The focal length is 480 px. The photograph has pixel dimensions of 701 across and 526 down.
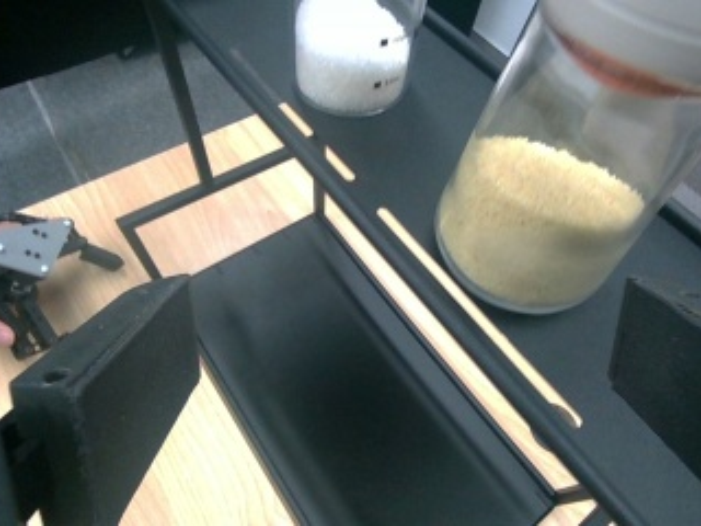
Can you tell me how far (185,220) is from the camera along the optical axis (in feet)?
1.89

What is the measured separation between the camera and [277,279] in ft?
1.75

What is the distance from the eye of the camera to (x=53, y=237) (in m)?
0.45

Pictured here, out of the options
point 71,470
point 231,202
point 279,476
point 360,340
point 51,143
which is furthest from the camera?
point 51,143

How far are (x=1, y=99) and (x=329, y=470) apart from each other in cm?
175.6

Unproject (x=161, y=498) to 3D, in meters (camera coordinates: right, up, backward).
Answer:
(-0.166, -0.206, -0.418)

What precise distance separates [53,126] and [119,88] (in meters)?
0.25

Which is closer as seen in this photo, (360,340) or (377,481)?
(377,481)

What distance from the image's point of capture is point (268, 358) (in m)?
0.49

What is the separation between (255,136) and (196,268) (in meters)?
0.22

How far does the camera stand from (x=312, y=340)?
498mm

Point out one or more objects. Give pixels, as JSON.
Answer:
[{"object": "yellow-grain jar", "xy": [566, 174]}, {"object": "white-grain jar", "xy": [353, 51]}]

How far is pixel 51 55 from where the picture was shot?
143.5 centimetres

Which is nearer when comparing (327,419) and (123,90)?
(327,419)

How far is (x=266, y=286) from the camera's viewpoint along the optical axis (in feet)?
1.74

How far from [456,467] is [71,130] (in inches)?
62.06

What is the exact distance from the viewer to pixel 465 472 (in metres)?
0.44

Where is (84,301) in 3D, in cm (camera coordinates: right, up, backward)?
(-29.4, -4.2, -53.1)
